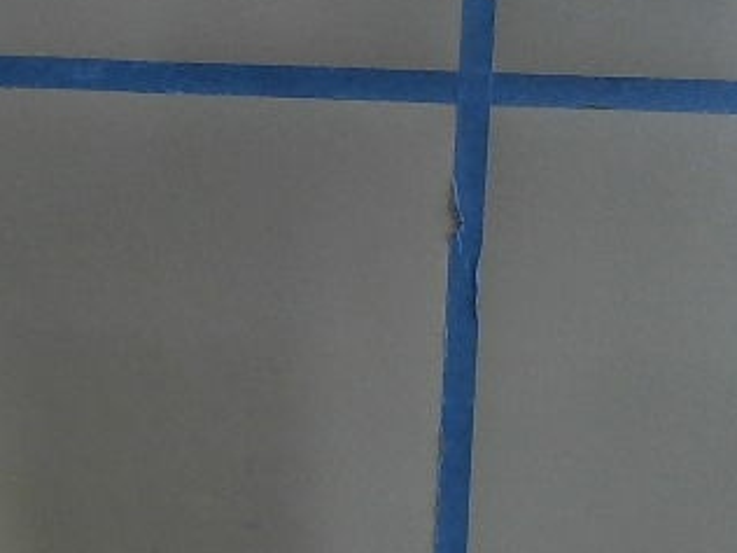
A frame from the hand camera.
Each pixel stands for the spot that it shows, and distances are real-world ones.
- direct distance point [365, 155]–point [565, 477]: 11.5cm
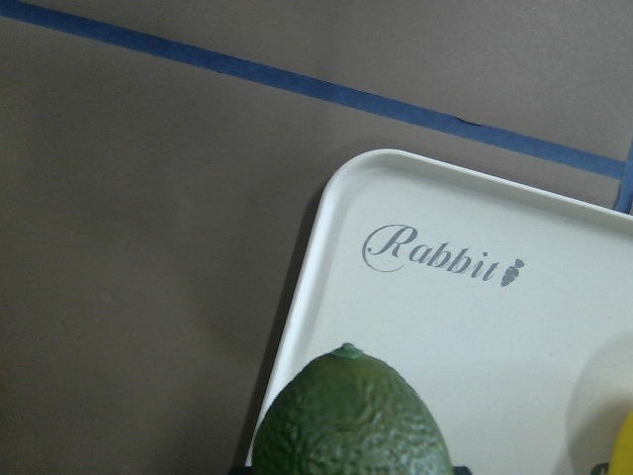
- direct distance point [505, 104]–point [37, 247]: 26.7cm
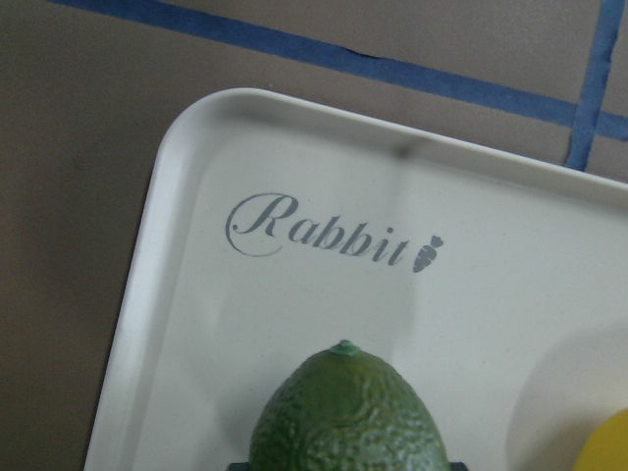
- direct distance point [443, 414]–point [307, 220]: 9.9cm
